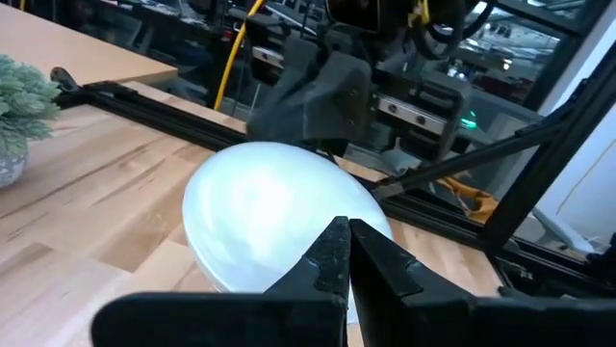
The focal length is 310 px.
Need depth of the spot at [304, 315] from the camera. In cm, please. Just the number.

3.4

Tell me how far it is between the spot at [437, 214] and the spot at [123, 157]. In cm, please. Just the number.

51.3

What's the distance to the spot at [182, 22] from the camera position? In cm, please. Just the number.

184.5

depth check: the spot at [437, 214] beyond the spot at [540, 71]?

no

Depth-wise, the spot at [50, 29] or the spot at [553, 172]: which comes first?

spot at [553, 172]

The spot at [182, 22] from the spot at [50, 29], distance? In cm, please. Just the number.

113.5

What's the z-distance of the spot at [123, 157] from the camera? In cm, please. Just the number.

41.9

So how far is the spot at [553, 172] from the spot at [540, 71]? In cm, please. Just the number.

296.1

